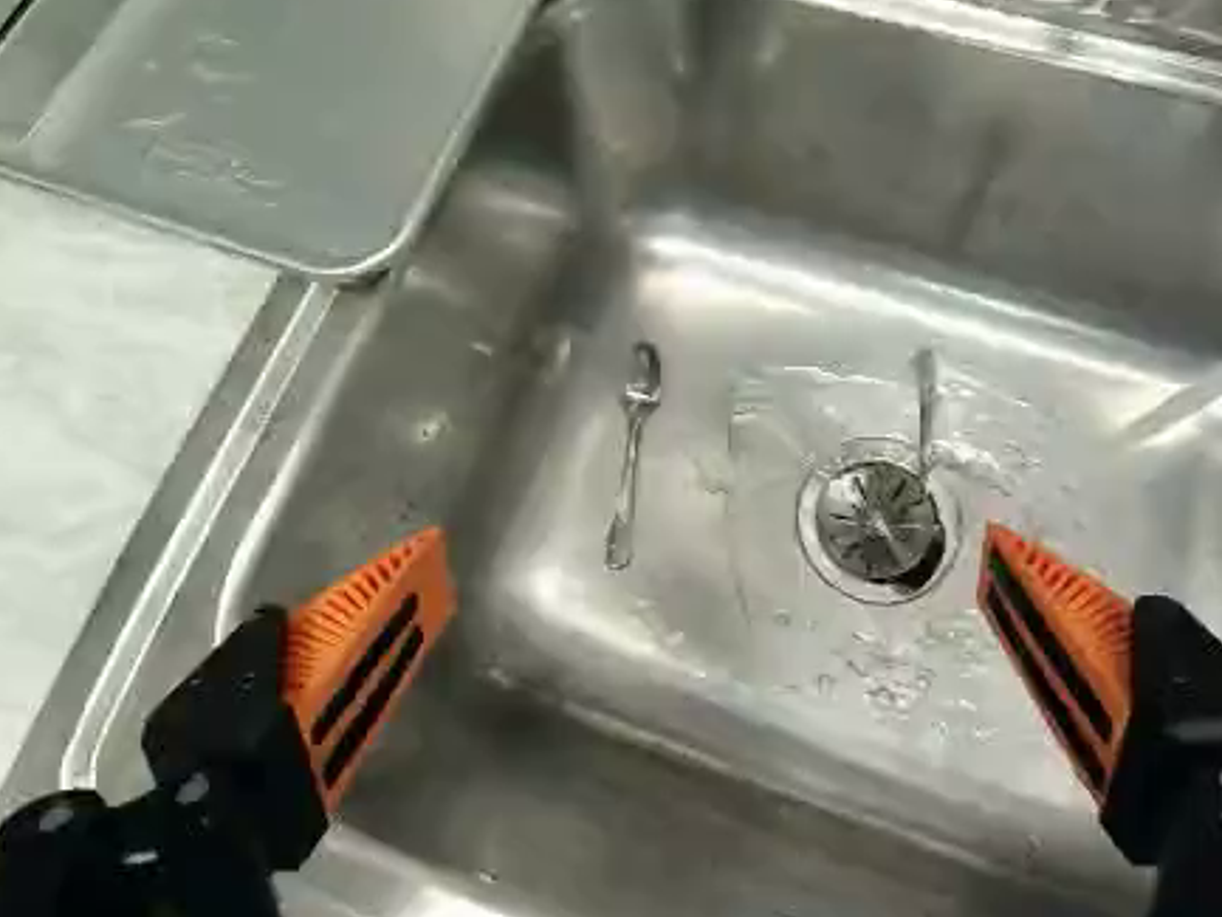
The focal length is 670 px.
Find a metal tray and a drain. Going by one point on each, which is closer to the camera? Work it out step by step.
Metal tray: pixel (252, 66), depth ≈ 31.7 cm
Drain: pixel (873, 517), depth ≈ 46.5 cm
Compare the depths: 31.7 < 46.5
Closer: metal tray
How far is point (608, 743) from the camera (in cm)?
40.4
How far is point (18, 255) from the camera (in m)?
0.295
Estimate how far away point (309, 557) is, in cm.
27.2
